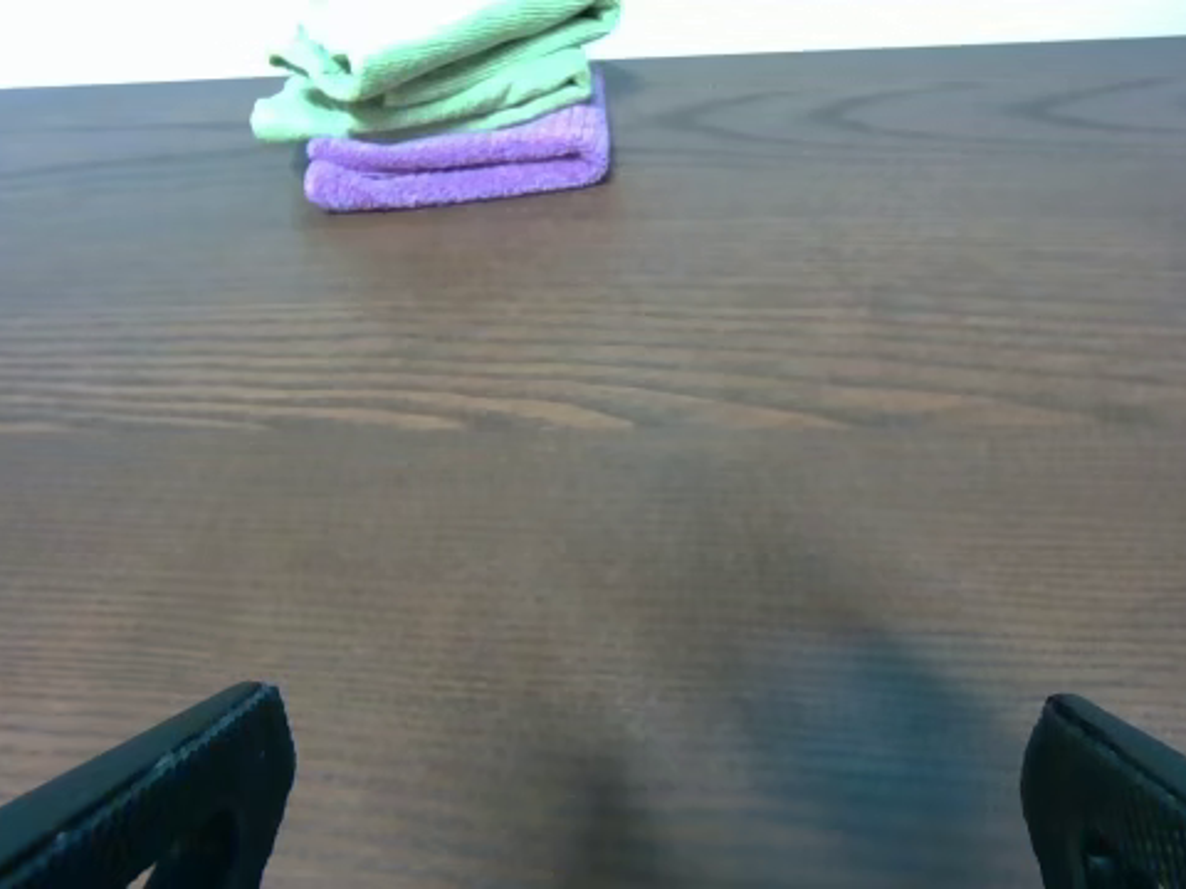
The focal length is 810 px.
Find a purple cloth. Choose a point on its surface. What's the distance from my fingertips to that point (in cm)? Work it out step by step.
Where the fingertips would meet: pixel (643, 730), depth: about 9.5 cm
Purple cloth: pixel (542, 156), depth: about 40.4 cm
Forward = object depth - fingertip depth = 40.4 - 9.5 = 30.9 cm
Right of the fingertips: about -5.4 cm
Down from the fingertips: about -18.0 cm
Straight-line distance = sqrt(forward^2 + right^2 + down^2) = sqrt(30.9^2 + (-5.4)^2 + (-18.0)^2) = 36.2 cm
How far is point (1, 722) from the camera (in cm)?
22.1
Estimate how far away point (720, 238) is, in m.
0.371
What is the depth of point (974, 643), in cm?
21.8
